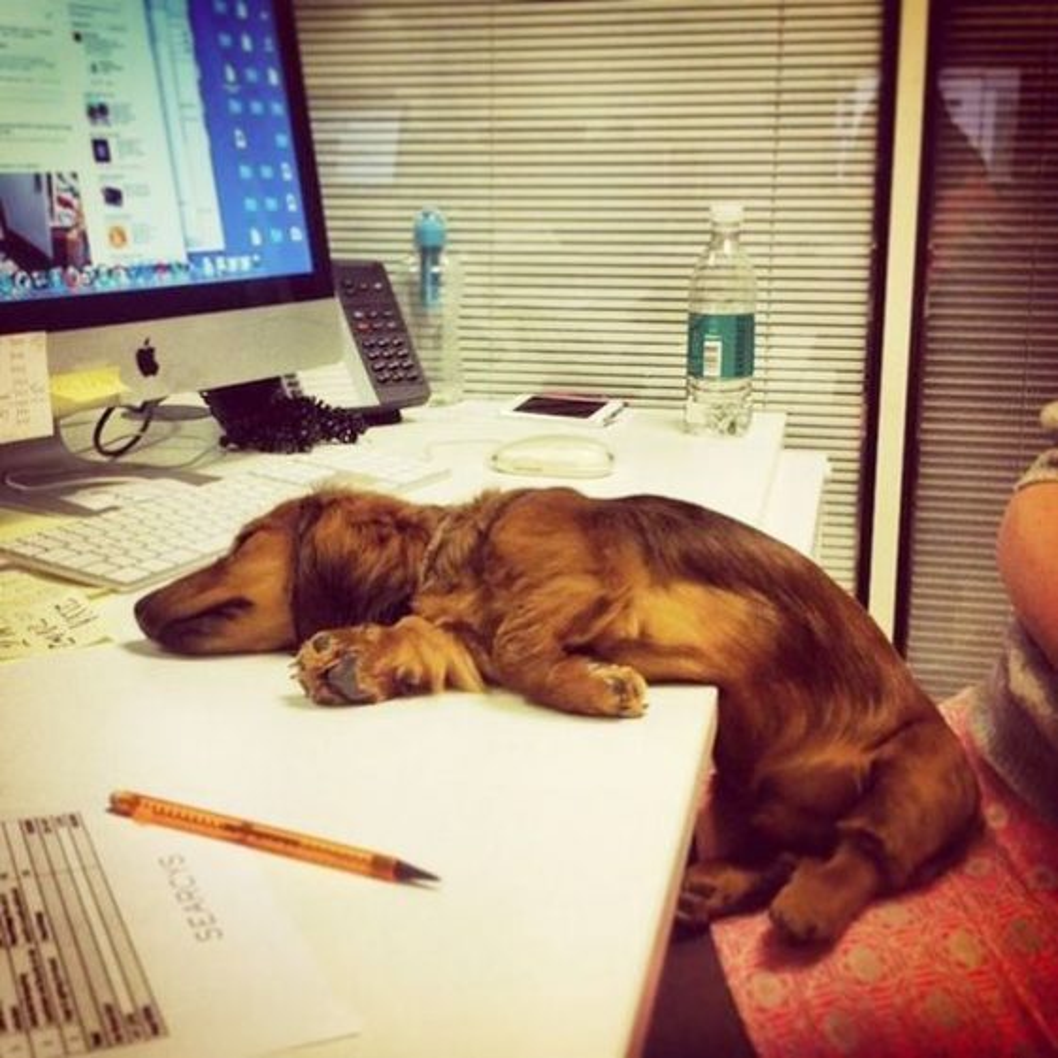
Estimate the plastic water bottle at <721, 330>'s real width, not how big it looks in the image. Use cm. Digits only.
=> 5.3
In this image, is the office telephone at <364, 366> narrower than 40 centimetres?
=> yes
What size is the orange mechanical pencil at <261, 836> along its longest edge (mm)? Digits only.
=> 147
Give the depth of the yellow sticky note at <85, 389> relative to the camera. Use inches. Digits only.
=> 52.7
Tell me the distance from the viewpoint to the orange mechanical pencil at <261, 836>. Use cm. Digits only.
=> 89.5
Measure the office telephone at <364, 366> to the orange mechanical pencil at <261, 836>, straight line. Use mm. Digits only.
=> 845
